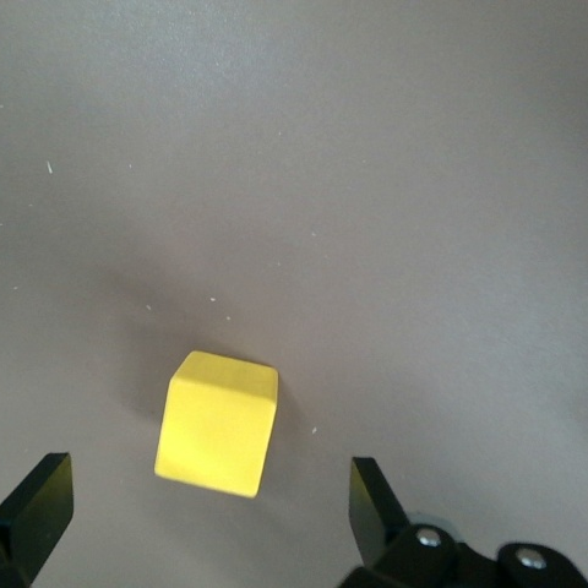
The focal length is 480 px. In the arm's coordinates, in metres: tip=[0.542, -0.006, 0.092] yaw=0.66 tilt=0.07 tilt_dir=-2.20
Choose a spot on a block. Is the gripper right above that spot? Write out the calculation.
Block: at (217, 423)
Spot straight below the gripper: (227, 420)
Offset right in the image ≈ -0.005 m
Offset up in the image ≈ -0.001 m
Image right, in the arm's axes = (cos(yaw), sin(yaw)) = (cos(0.66), sin(0.66)) = (0.790, 0.613)
Image up, in the arm's axes = (-sin(yaw), cos(yaw)) = (-0.613, 0.790)
Move = offset right × image right + offset up × image up = -0.005 × (0.790, 0.613) + (-0.001) × (-0.613, 0.790) = (-0.003, -0.004) m
Target = tip + move = (0.542, -0.006) + (-0.003, -0.004) = (0.539, -0.010) m
Distance to move = √((-0.003)² + (-0.004)²) = 0.005 m
Lined up (within 0.02 m)? 0.005 < 0.02, so yes
